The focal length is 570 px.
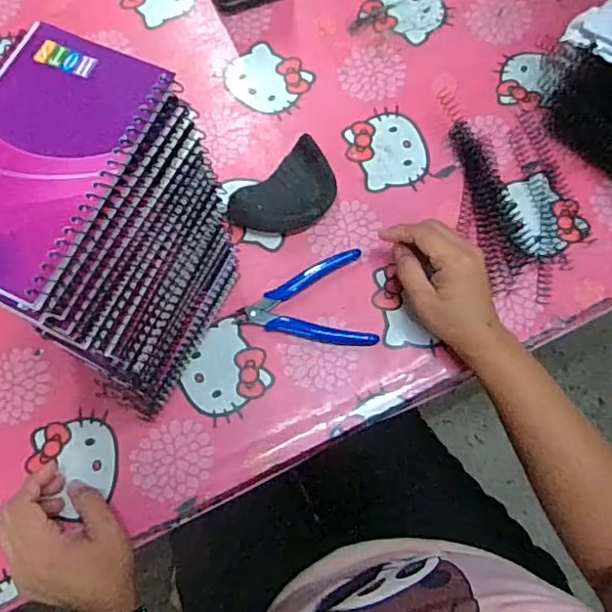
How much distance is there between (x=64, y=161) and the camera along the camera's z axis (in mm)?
269

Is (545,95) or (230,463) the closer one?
(230,463)

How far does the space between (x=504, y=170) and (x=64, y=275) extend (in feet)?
1.380

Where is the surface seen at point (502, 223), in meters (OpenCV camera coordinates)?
(0.179, -0.075, 0.517)

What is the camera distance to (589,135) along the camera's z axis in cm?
53.1

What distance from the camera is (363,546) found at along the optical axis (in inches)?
22.04

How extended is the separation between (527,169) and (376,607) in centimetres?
40.6

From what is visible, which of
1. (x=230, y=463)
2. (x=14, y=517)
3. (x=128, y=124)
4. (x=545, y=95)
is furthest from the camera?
(x=545, y=95)

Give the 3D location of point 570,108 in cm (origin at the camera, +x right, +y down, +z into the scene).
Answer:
(24.8, -18.5, 53.3)

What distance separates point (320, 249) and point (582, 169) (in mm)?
259

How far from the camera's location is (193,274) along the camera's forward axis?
1.349 ft

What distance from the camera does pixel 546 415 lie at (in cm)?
43.4

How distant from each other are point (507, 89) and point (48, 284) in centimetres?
48.7

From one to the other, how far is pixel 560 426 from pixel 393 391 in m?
0.131

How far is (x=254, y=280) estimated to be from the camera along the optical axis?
50.8 centimetres

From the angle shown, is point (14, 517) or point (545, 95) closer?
point (14, 517)

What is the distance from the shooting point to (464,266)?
431mm

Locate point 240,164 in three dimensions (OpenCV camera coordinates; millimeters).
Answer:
(-63, -135, 544)

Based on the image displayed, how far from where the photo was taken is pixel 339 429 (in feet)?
1.565

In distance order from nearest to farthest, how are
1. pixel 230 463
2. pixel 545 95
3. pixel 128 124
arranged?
pixel 128 124
pixel 230 463
pixel 545 95

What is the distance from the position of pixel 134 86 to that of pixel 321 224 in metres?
0.266

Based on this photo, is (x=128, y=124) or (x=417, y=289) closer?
(x=128, y=124)

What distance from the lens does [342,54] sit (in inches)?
22.78
